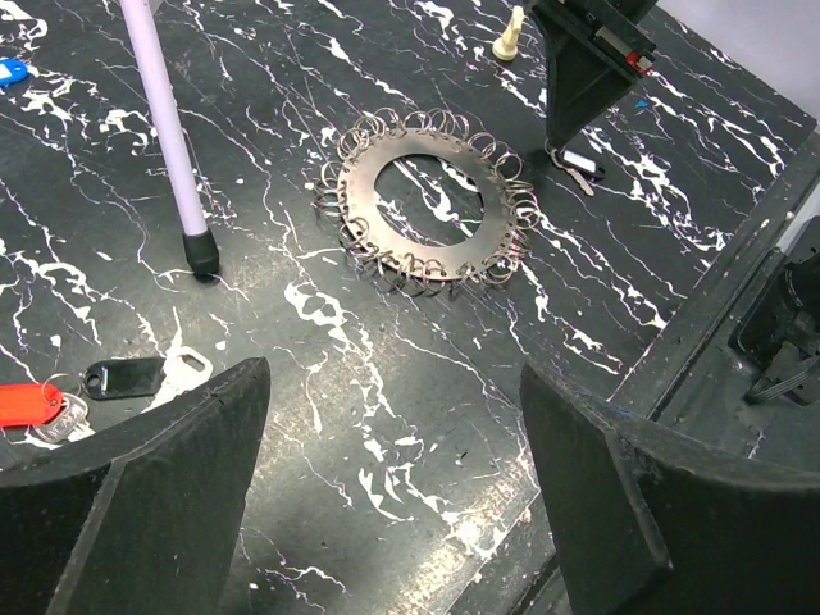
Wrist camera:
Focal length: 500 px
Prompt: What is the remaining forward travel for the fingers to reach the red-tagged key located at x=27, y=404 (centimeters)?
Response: 4.8 cm

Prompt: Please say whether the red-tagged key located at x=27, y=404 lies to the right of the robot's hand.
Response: no

